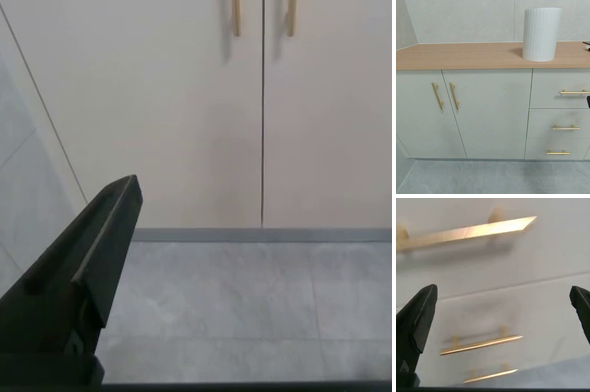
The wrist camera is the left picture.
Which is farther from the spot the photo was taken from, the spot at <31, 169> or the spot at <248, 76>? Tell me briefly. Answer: The farther one is the spot at <31, 169>.
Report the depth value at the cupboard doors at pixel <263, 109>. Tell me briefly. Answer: I'd say 66.0 centimeters.
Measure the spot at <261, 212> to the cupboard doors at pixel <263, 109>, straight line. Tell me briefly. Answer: Roughly 27.5 centimeters in a straight line.
